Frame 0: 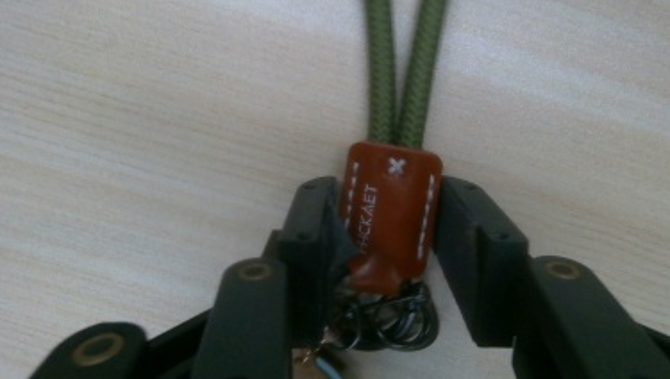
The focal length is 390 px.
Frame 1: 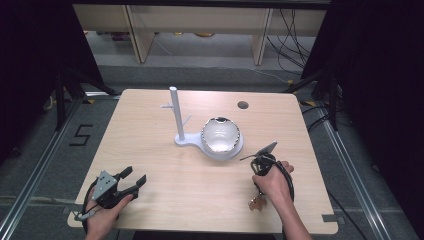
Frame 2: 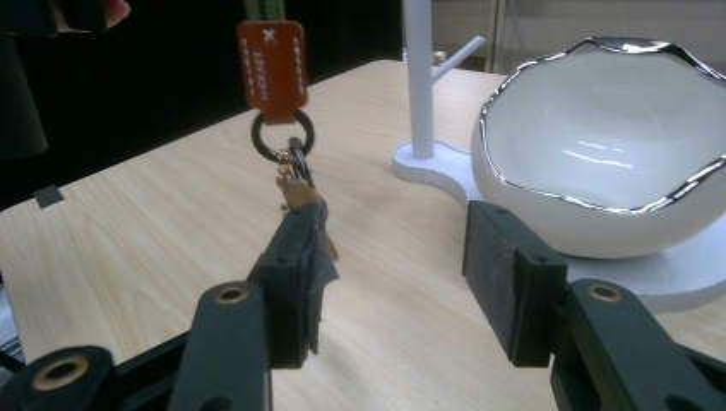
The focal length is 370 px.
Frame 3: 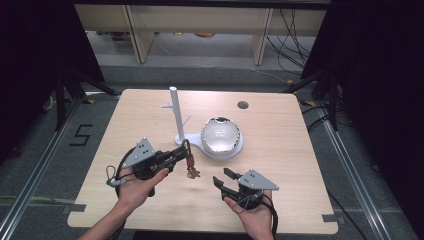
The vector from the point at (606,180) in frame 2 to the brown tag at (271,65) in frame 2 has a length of 22.1 centimetres.
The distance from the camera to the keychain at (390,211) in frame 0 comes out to 8.6 centimetres.
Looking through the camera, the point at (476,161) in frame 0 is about 10.9 centimetres away.
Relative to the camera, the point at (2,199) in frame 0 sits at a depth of 11.6 centimetres.
